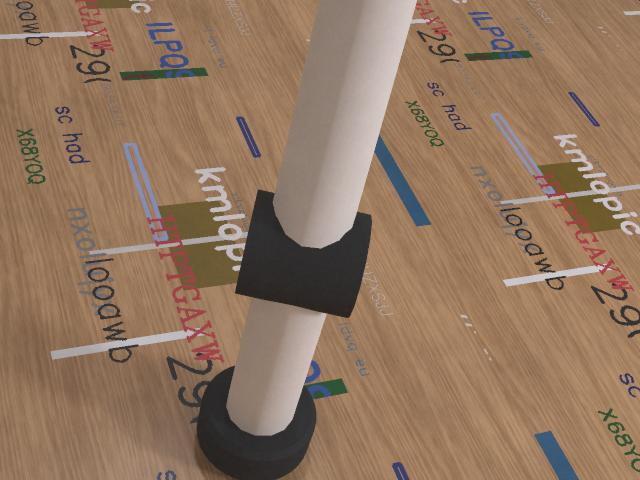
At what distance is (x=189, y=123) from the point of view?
90.4 centimetres

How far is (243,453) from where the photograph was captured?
63.6 cm

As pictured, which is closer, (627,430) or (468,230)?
(627,430)

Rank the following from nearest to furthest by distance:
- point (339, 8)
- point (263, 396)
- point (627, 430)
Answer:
point (339, 8) < point (263, 396) < point (627, 430)

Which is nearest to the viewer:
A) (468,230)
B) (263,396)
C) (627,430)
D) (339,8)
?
(339,8)

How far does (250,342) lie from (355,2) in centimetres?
22.8

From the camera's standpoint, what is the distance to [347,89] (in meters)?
0.475

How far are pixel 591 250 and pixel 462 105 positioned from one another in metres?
0.215

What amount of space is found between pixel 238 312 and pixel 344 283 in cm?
24.8

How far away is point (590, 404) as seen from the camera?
0.767 metres

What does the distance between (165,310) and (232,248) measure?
88 mm

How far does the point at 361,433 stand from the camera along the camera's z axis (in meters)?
0.705

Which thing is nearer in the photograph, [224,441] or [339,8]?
[339,8]

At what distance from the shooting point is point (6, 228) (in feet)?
2.530

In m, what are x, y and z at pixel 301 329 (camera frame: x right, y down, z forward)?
(-0.011, 0.052, 0.567)

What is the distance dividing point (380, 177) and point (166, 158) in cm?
19.8

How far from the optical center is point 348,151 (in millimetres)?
494

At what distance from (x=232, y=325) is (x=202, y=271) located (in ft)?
0.191

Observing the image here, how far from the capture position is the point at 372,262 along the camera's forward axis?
82.7cm

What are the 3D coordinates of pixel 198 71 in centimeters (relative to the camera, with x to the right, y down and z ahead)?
(-12.0, -16.7, 96.1)

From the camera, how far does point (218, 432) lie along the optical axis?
0.641 meters

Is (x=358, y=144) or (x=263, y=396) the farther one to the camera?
(x=263, y=396)

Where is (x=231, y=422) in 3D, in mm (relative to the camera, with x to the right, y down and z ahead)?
(-59, 121, 648)
